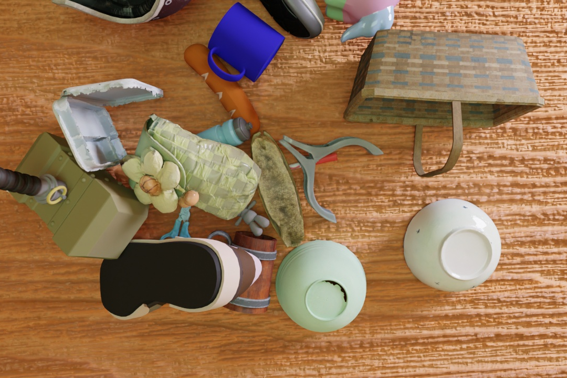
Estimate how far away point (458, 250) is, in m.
0.73
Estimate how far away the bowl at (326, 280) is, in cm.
75.9
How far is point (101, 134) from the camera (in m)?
0.60
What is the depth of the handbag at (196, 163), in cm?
66.7
